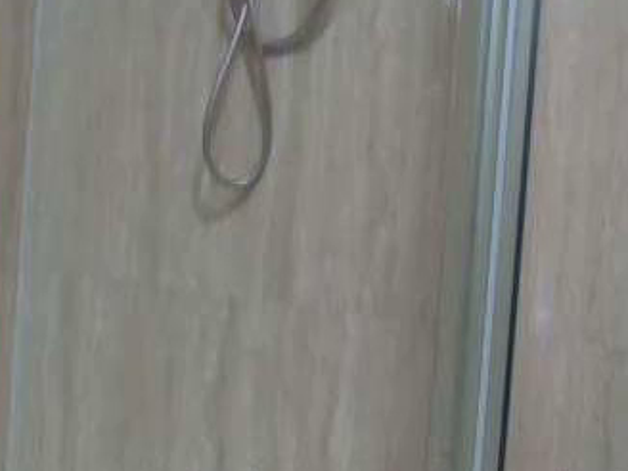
The spot at pixel (x=217, y=6) is at a depth of 115.2 cm.
The distance between the camera and the spot at pixel (x=353, y=33) comes out to 112.7 cm.
The spot at pixel (x=228, y=395) appears at a camera distance of 111.3 cm.
Measured from the camera, the spot at pixel (x=127, y=269) is 113.9 cm away.
